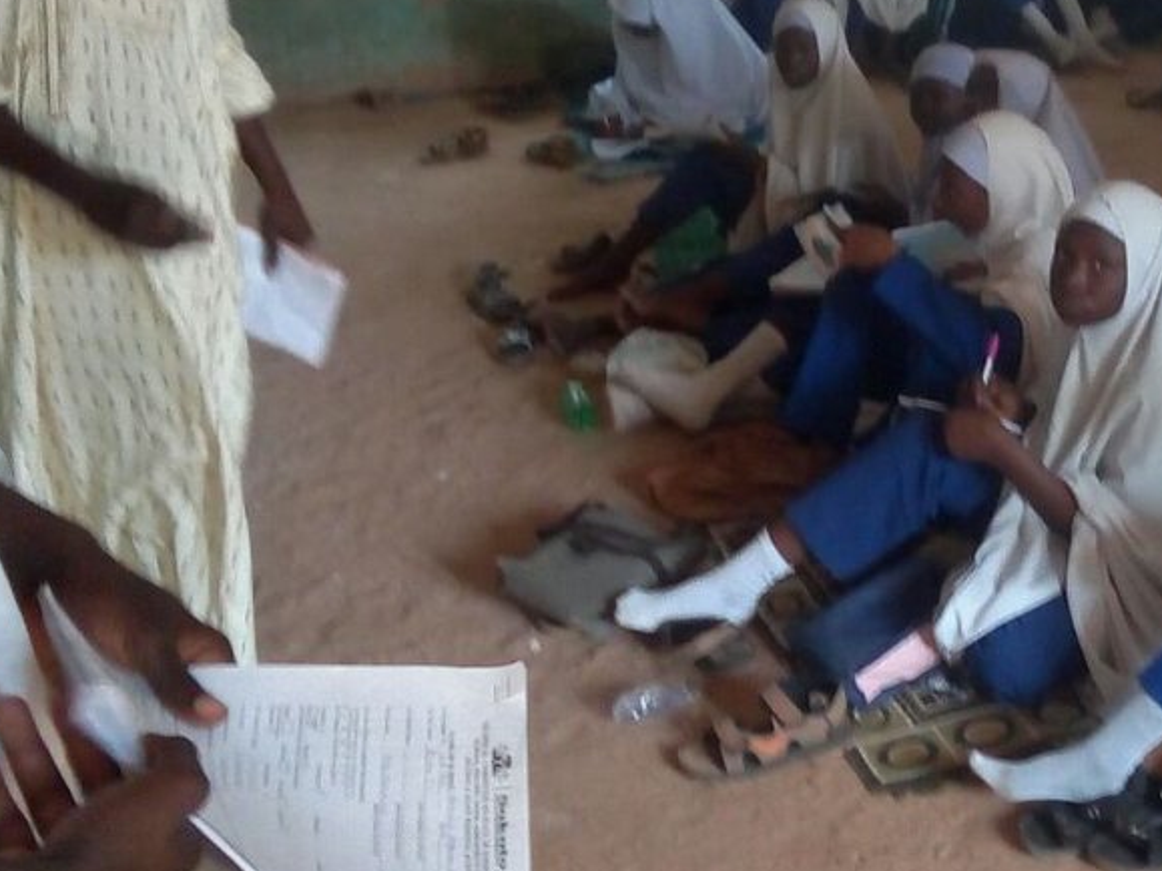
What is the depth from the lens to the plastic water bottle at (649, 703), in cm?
309.2
